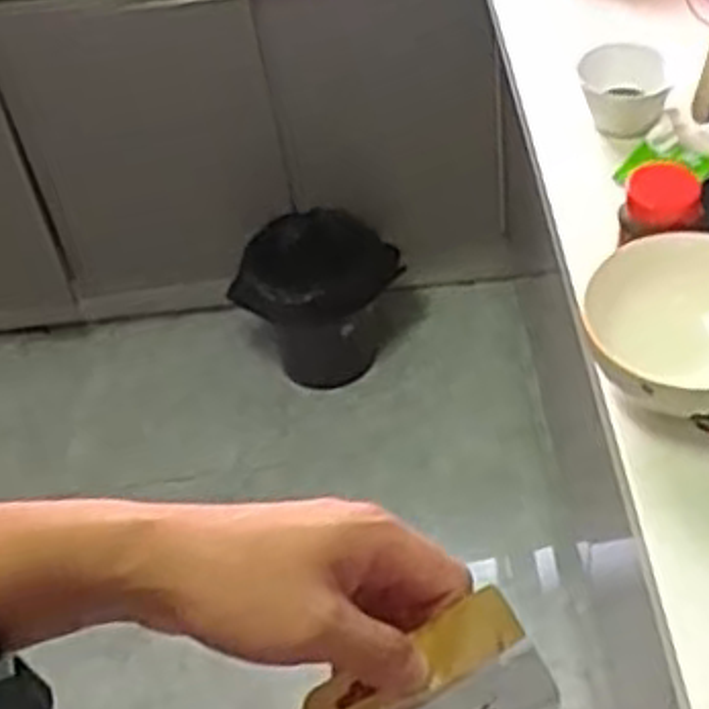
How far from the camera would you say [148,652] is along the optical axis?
1.985 m

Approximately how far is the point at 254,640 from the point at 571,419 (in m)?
1.691

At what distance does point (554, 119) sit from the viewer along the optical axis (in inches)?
78.47

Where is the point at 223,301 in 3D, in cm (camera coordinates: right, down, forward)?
(-25.5, -10.8, 242.6)

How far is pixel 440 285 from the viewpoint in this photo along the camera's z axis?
2420 mm

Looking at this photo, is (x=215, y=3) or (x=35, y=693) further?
(x=215, y=3)

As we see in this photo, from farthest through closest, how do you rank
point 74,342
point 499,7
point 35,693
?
point 74,342 → point 499,7 → point 35,693

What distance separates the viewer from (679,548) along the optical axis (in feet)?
3.318

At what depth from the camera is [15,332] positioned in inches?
100.31

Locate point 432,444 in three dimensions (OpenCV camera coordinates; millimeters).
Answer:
(155, 176, 2357)

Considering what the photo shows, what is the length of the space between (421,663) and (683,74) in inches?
43.22

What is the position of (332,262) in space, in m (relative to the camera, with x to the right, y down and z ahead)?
(-0.037, -0.164, 2.130)

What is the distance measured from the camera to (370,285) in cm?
216.7

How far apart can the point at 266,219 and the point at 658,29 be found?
33.15 inches

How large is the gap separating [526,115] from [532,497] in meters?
0.654

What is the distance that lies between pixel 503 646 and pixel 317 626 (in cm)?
9.4

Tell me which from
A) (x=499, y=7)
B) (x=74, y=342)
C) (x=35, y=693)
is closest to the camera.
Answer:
(x=35, y=693)

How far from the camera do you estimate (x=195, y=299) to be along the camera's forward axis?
2.439m

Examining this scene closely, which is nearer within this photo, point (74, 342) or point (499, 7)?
point (499, 7)

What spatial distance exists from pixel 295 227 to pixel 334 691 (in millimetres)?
1752

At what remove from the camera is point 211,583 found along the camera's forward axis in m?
0.483

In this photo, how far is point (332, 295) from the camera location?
2.165 metres
